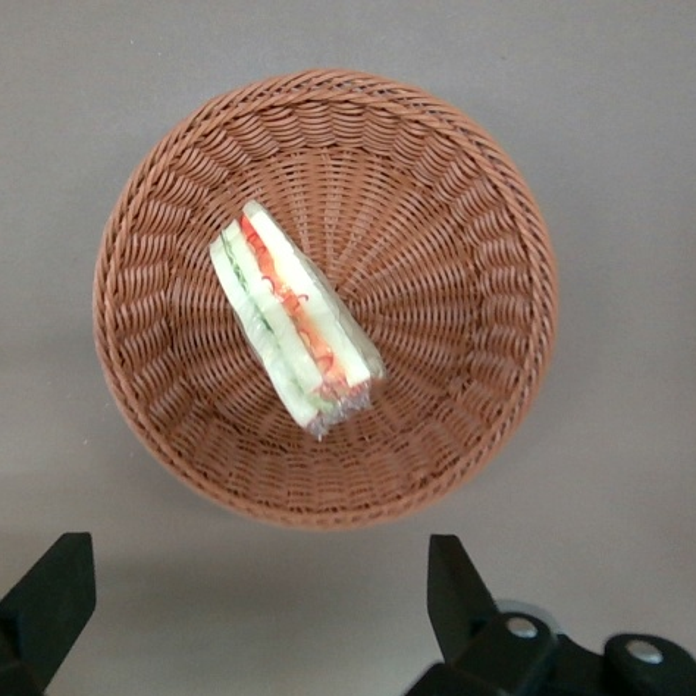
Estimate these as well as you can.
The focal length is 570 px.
### For the basket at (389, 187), what's the left/right correction for the gripper?
Close to 0.068 m to the right.

### Project the fingertip-to-basket vector onto the approach axis: how long is it?
Still 0.239 m.

